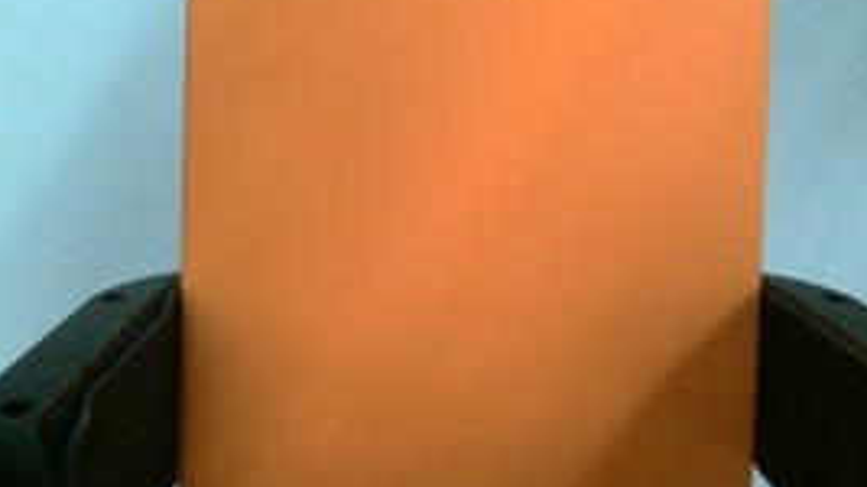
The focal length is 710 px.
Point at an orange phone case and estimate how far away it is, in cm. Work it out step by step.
Location: (472, 124)
Opposite edges: (187, 311), (755, 318)
Apparent span = √((755 - 187)² + (318 - 311)²) = 568 px
Actual span ≈ 6.9 cm
Distance = focal length · actual span / apparent span = 710 · 6.9 / 568 = 8.6 cm
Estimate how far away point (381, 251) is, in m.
0.084
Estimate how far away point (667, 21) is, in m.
0.084
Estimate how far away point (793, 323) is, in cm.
8.1
